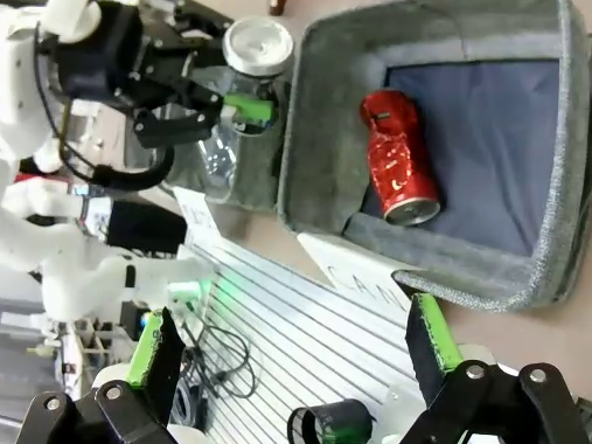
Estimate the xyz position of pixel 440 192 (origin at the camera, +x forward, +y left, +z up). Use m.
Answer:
(0.380, -0.135, 0.027)

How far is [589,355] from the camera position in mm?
250

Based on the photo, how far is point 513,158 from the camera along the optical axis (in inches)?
12.60

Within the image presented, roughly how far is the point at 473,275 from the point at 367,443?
0.376 metres

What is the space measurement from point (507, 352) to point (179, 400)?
938 mm

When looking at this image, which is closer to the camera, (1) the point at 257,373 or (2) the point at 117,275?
(1) the point at 257,373

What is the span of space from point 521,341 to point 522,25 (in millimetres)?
253

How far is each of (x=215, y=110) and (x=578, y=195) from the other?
0.262 metres

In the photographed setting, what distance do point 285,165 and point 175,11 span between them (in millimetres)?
190

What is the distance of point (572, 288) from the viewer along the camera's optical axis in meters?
0.270

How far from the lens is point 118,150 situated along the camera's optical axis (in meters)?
1.931

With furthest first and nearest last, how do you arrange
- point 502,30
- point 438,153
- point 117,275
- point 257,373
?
point 117,275 > point 257,373 > point 438,153 > point 502,30

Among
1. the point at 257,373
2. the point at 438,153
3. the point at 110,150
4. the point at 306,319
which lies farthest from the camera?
the point at 110,150

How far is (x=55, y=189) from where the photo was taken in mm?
1929

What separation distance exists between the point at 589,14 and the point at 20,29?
0.463 metres

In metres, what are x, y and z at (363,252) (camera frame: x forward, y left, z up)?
(0.349, -0.056, -0.026)

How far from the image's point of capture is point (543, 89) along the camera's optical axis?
0.295 meters

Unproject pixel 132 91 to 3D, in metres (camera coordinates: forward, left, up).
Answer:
(0.310, 0.130, 0.104)

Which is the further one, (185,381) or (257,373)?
(185,381)

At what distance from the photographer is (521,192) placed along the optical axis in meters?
0.311

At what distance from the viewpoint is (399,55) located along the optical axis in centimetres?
41.6

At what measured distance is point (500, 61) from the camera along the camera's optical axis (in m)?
0.332

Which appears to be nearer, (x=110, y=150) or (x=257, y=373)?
(x=257, y=373)
